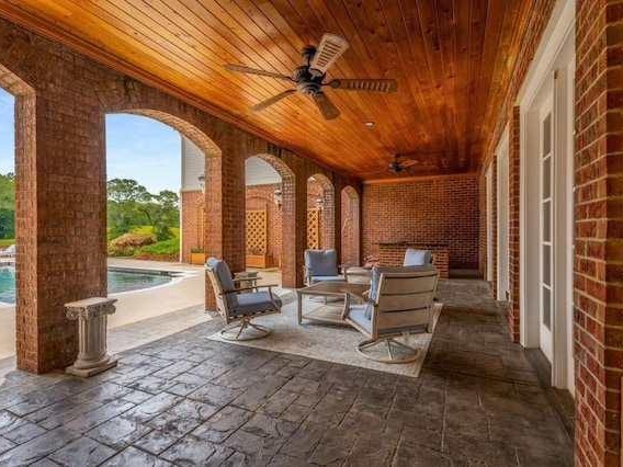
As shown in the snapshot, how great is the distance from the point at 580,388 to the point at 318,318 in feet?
9.69

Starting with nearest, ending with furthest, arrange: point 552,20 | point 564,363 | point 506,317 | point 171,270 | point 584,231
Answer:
point 584,231, point 552,20, point 564,363, point 506,317, point 171,270

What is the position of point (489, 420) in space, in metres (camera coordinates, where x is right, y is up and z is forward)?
(1.11, -1.16, 2.00)

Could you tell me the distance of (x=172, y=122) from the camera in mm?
4022

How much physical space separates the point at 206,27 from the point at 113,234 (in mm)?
16661

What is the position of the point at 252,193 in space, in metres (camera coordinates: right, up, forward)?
(-2.19, 1.49, 11.90)

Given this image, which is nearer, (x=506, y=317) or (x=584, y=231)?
(x=584, y=231)

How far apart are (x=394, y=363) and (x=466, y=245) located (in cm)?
760

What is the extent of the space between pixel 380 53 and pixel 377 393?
2.95m

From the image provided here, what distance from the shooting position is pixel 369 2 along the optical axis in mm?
2339

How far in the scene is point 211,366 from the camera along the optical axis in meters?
2.83

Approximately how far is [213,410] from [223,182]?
3293 millimetres

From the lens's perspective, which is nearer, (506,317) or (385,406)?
(385,406)

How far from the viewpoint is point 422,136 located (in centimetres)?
573

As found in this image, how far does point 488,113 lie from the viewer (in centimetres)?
466

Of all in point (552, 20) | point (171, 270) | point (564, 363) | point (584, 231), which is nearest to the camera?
point (584, 231)

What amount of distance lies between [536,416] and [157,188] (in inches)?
720

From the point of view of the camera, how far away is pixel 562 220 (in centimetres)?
226

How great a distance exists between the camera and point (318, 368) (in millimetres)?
2780

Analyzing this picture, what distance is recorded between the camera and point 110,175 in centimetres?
1666

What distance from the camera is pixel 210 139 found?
445 centimetres

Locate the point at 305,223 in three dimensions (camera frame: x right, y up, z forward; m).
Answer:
(-0.13, 0.23, 6.98)

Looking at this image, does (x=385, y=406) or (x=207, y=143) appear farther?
(x=207, y=143)
